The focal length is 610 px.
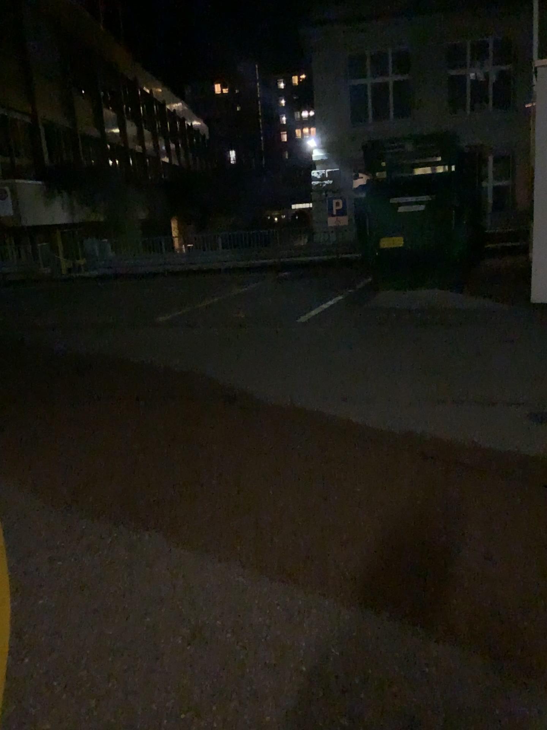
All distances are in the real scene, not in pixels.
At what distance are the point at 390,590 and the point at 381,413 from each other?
7.85 ft

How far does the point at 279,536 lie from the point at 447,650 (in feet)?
3.43

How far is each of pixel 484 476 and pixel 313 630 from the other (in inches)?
66.6

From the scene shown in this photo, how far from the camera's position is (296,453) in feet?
13.2

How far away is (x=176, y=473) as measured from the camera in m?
3.79

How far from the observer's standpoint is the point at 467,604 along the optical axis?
2342mm

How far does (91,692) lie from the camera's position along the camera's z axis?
2004 millimetres

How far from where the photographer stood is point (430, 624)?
224cm

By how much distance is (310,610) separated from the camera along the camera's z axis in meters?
2.38

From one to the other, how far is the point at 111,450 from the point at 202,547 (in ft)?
5.23

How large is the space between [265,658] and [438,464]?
1.97 m

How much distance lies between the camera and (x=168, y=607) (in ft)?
8.03

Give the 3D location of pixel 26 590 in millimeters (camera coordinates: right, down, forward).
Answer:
(-1060, 1002, 2613)

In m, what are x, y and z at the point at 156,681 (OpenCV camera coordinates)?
(-0.39, 1.09, 2.04)

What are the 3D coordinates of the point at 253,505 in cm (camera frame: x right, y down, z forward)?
(-10, 80, 331)

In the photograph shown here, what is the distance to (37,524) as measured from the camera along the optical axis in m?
3.21

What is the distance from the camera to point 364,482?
355cm
